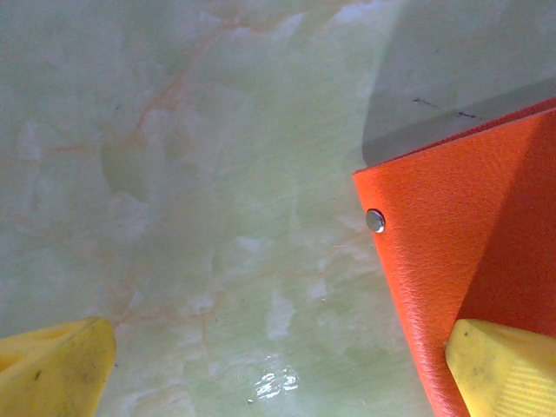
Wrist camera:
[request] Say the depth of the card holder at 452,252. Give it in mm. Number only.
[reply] 87
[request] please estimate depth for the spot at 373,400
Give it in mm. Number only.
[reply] 103
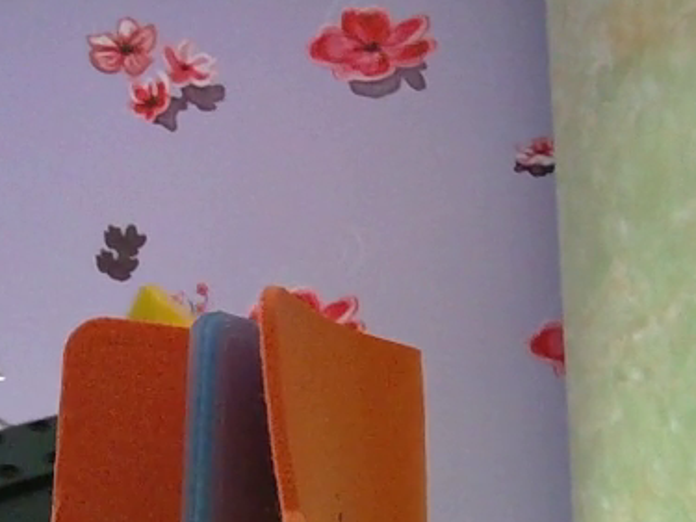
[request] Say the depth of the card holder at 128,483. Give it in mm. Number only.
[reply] 115
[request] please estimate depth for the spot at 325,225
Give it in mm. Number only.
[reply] 708
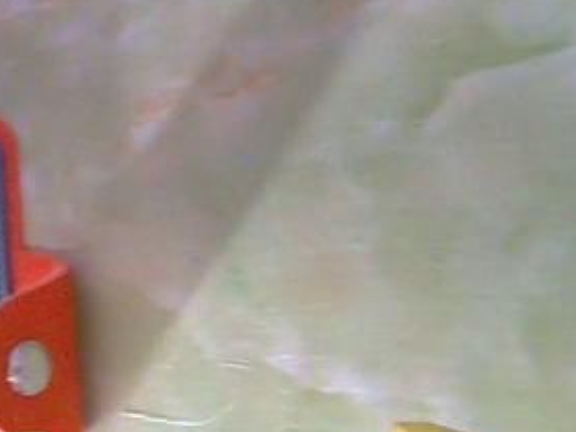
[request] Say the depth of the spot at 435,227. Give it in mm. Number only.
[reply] 137
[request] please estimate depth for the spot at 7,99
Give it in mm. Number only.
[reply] 170
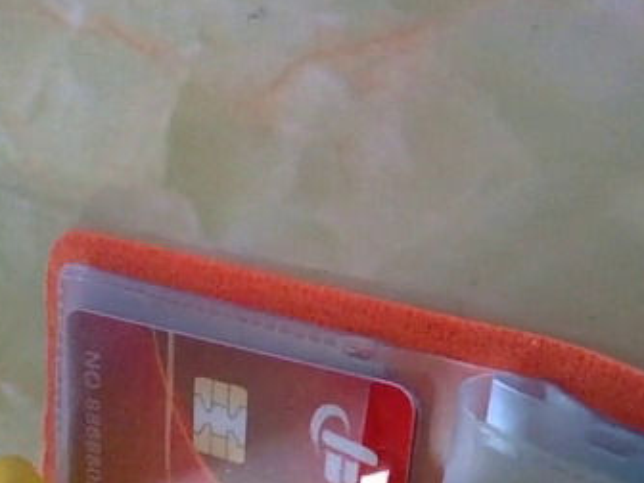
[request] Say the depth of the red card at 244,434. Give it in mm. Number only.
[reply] 100
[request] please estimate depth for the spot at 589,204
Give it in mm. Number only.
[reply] 78
